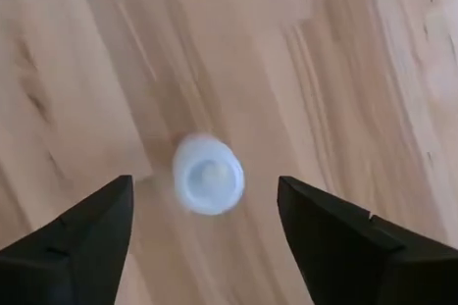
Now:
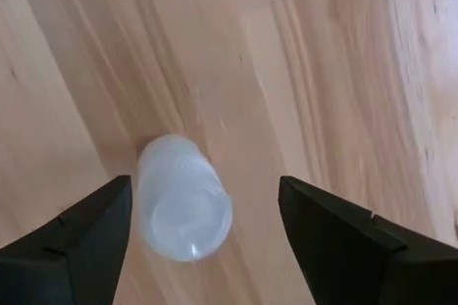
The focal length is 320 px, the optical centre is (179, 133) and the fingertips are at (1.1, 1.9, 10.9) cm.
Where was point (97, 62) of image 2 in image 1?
[146, 75]
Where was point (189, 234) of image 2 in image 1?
[211, 197]
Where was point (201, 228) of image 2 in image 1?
[220, 194]
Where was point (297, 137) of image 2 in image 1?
[308, 139]
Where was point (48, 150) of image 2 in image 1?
[106, 142]
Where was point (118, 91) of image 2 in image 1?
[160, 97]
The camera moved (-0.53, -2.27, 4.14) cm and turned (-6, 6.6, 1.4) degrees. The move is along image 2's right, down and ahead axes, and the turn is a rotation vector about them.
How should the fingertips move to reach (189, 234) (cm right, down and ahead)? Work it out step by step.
Match in image 1: (211, 197)
Lens distortion: small
Corrected for the turn = (211, 197) rotated by (6, -6.6, -1.4) degrees = (175, 162)
Parallax in y = 162 - 234 = -72 px
Pixels from centre = 162 - 133 = 29 px
Depth = (focal length · move down - pixels from centre · move ahead) / parallax = (320 · (-2.27) - 29 · 4.14) / (-72) = (-726.4 - 120.06) / (-72) = -846.46 / (-72) = 11.8 cm
Right of the camera = (x - centre x) · depth / focal length = (189 - 179) · 11.8 / 320 = 0.4 cm
Down from the camera = (y - centre y) · depth / focal length = (234 - 133) · 11.8 / 320 = 3.7 cm
Offset = (right, down, depth) - fingertips = (0.4, 3.7, 11.8) - (1.1, 1.9, 10.9) = (-0.7, 1.8, 0.9) cm
Is that point where the fingertips would close? no
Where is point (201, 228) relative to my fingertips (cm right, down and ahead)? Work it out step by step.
Match in image 1: (220, 194)
Lens distortion: small
Corrected for the turn = (220, 194) rotated by (6, -6.6, -1.4) degrees = (184, 159)
Parallax in y = 159 - 228 = -69 px
Pixels from centre = 159 - 133 = 26 px
Depth = (focal length · move down - pixels from centre · move ahead) / parallax = (320 · (-2.27) - 26 · 4.14) / (-69) = (-726.4 - 107.64) / (-69) = -834.04 / (-69) = 12.1 cm
Right of the camera = (x - centre x) · depth / focal length = (201 - 179) · 12.1 / 320 = 0.8 cm
Down from the camera = (y - centre y) · depth / focal length = (228 - 133) · 12.1 / 320 = 3.6 cm
Offset = (right, down, depth) - fingertips = (0.8, 3.6, 12.1) - (1.1, 1.9, 10.9) = (-0.3, 1.7, 1.2) cm
Is that point where the fingertips would close? no
